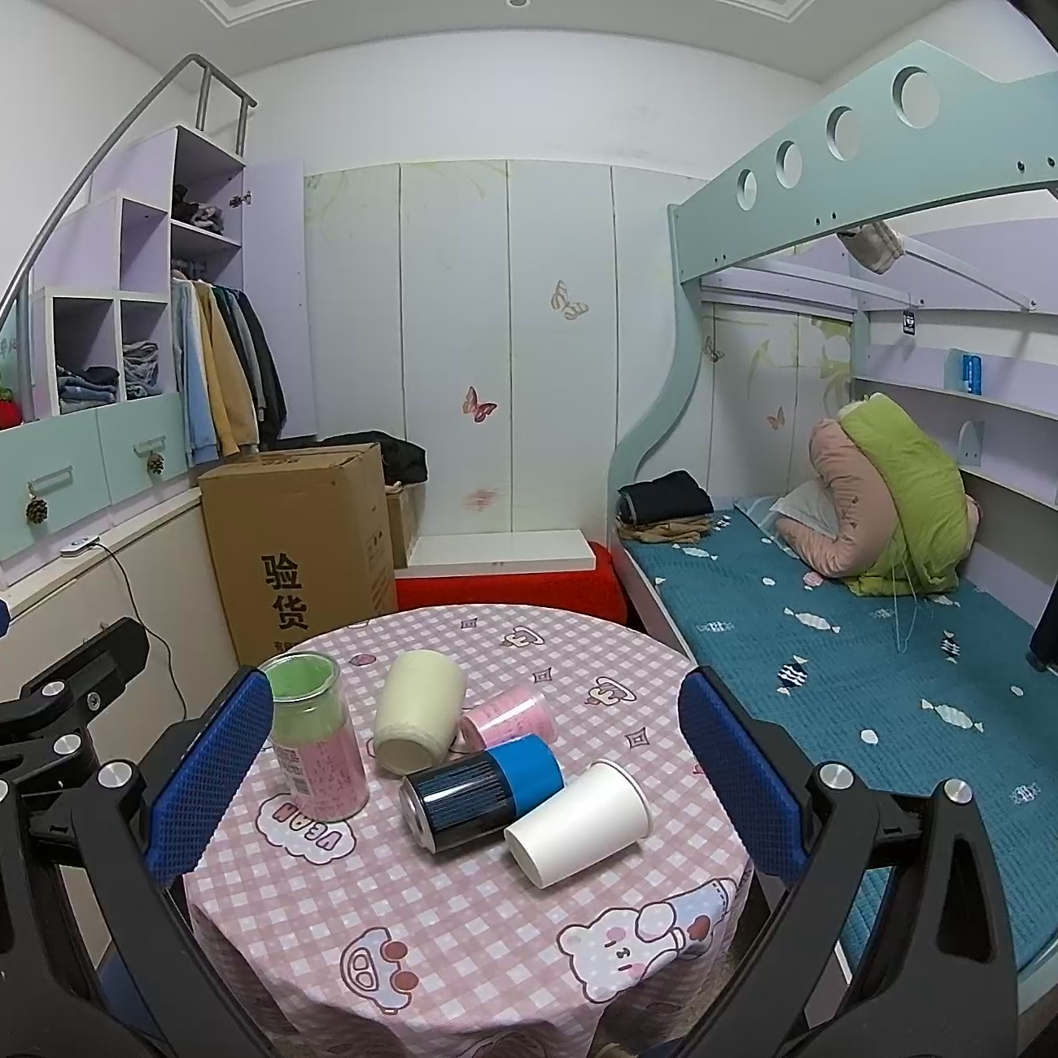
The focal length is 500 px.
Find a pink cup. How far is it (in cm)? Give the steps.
Position in the image: (516, 714)
Endpoints: (459, 722), (548, 712)
Size in the image = √((548 − 459)² + (722 − 712)²) = 90 px
Real size ≈ 7.7 cm
Distance from the camera = focal length × real size / size in the image = 500 × 7.7 / 90 = 42.8 cm
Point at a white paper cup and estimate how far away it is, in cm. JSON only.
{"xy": [597, 813], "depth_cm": 28.8}
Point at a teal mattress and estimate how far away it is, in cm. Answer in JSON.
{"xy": [810, 655], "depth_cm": 93.9}
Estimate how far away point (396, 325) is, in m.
1.713
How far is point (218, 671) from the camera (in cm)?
125.2
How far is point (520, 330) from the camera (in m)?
1.714
